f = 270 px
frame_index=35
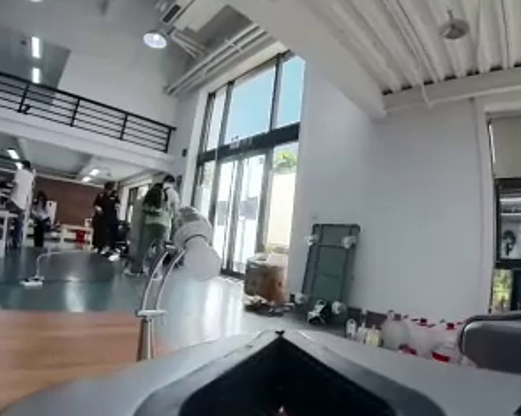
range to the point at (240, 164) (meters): 5.16
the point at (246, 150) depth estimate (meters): 5.07
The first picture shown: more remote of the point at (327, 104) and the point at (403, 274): point at (327, 104)
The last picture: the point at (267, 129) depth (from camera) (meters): 4.78
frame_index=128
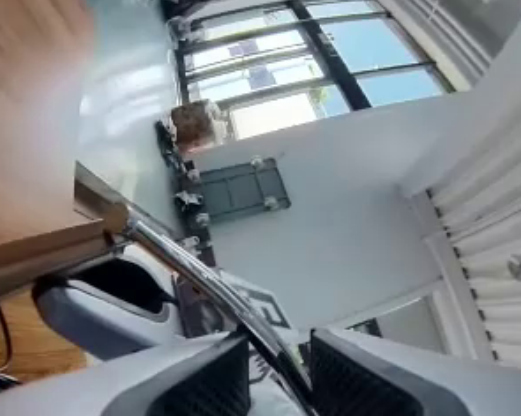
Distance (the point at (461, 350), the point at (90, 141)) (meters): 3.66
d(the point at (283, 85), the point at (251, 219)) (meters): 2.32
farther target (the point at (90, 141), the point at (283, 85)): point at (283, 85)
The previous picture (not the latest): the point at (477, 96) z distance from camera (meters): 2.09
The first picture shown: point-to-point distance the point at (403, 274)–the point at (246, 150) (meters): 3.62
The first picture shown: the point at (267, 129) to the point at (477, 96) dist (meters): 3.39
